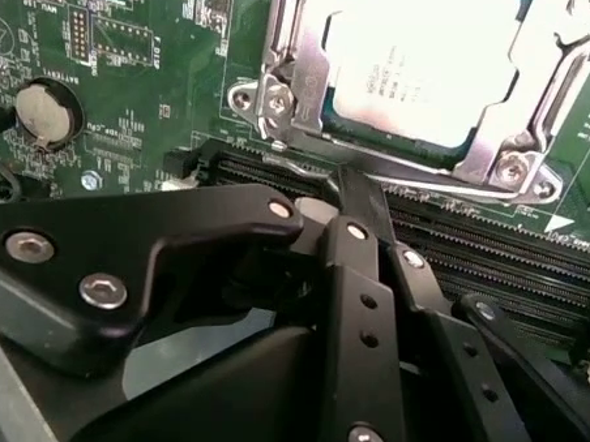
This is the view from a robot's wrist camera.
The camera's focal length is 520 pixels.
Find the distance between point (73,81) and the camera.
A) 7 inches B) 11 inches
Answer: A)
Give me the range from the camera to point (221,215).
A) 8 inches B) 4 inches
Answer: B)
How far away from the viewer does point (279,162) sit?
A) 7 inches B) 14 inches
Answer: A)
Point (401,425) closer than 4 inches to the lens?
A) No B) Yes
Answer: B)
